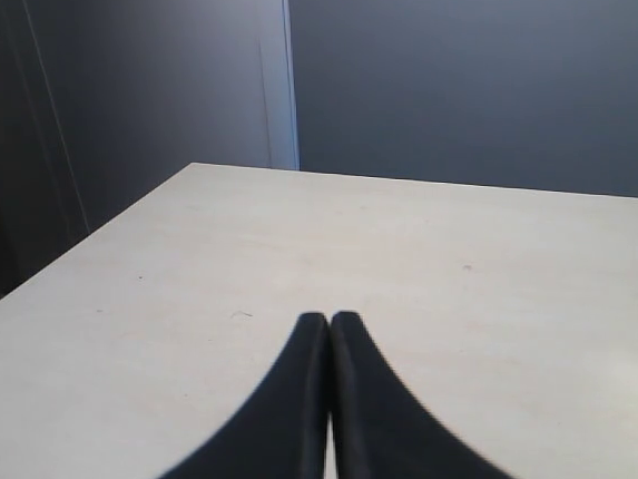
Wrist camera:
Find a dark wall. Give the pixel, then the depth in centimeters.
469,67, 90 centimeters

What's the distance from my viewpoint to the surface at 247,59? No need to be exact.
100 centimeters or so.

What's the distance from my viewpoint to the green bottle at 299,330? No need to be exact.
I don't see the green bottle anywhere in the frame.

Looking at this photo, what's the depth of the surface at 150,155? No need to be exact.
121 centimeters, roughly.

